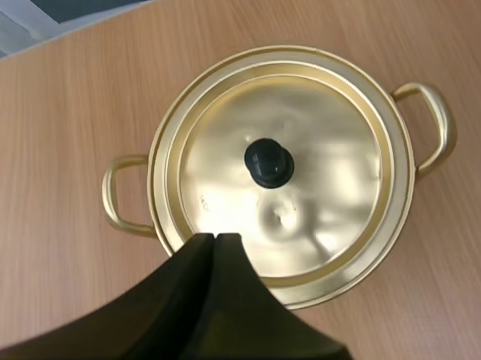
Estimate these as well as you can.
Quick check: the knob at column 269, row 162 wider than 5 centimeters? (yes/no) No
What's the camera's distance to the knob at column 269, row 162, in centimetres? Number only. 22.3
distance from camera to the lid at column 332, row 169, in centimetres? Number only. 24.3
